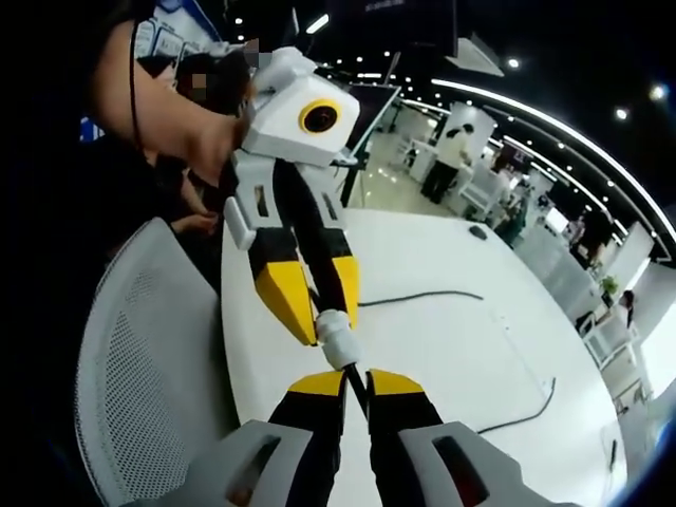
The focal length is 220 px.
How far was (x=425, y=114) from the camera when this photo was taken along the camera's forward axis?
4432mm

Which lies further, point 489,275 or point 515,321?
point 489,275

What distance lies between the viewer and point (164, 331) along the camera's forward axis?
180 millimetres

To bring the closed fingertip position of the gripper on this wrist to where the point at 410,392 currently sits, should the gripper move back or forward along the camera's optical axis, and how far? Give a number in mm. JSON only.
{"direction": "back", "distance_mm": 47}

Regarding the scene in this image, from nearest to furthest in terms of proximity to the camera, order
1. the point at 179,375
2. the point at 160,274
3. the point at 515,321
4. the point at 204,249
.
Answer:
the point at 179,375 → the point at 160,274 → the point at 515,321 → the point at 204,249

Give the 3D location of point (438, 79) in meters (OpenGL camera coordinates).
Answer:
(2.017, 4.056, -3.406)

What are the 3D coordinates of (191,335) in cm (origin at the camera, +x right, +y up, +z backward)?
(-20.3, -9.5, -22.9)

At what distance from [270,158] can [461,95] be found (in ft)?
19.80

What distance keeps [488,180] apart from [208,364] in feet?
10.12

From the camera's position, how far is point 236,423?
201 millimetres

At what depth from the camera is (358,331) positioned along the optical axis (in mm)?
350

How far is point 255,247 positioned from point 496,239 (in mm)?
1164

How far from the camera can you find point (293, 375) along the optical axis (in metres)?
0.26

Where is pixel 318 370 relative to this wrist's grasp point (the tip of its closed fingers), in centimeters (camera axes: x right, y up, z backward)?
(-4.4, -8.6, -15.6)

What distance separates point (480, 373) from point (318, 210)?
41.6 cm

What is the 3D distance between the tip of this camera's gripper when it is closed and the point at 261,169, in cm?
13.4

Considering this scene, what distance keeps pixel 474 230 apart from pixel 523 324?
0.49m

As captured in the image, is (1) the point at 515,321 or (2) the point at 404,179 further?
(2) the point at 404,179

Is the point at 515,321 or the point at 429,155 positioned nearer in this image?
the point at 515,321

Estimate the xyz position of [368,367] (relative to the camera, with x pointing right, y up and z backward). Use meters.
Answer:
(0.030, -0.155, -0.306)

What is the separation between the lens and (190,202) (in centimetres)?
63.4

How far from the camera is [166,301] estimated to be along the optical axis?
0.20 metres

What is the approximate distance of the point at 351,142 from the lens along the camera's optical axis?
549 millimetres

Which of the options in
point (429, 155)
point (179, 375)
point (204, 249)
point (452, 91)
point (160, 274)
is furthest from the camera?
point (452, 91)

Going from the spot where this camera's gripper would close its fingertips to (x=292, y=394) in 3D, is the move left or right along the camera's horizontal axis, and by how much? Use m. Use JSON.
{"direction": "left", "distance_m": 0.026}

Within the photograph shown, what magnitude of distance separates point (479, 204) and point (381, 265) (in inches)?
104.18

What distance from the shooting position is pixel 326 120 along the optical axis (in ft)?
0.39
